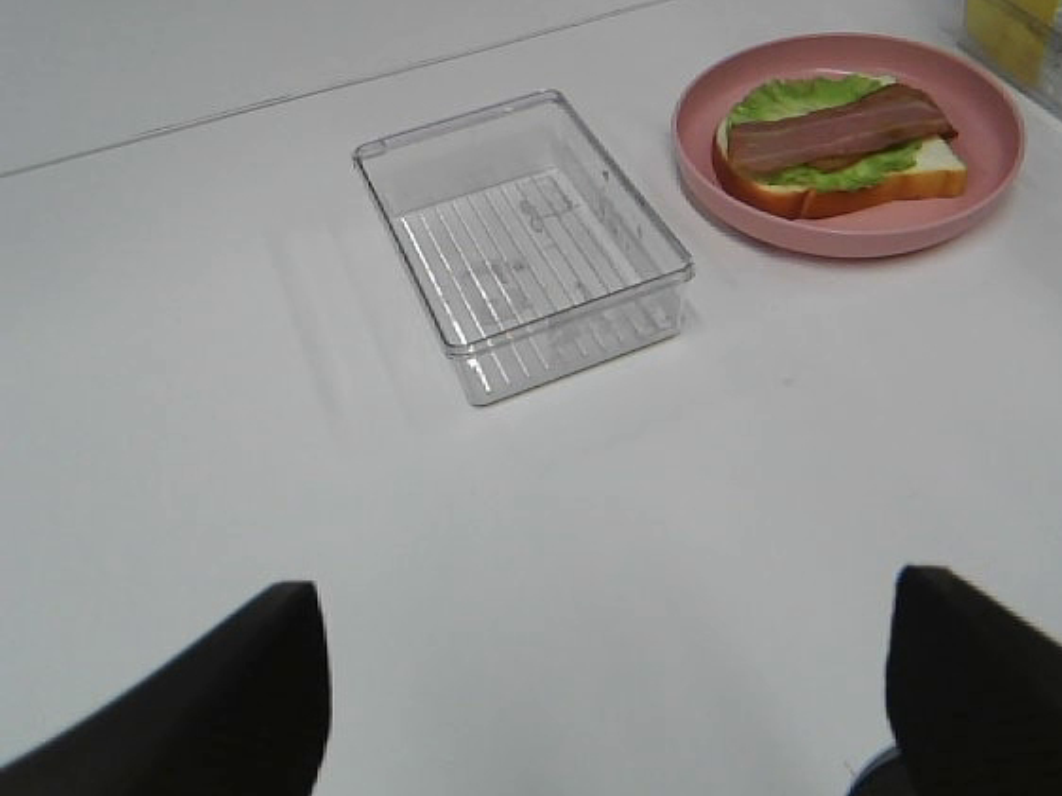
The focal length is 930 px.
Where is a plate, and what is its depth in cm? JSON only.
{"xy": [896, 227], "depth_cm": 54.3}
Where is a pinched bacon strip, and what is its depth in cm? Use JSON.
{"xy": [896, 114], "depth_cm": 56.4}
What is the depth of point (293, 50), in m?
0.722
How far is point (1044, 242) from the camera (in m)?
0.536
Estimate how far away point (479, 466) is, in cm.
45.1
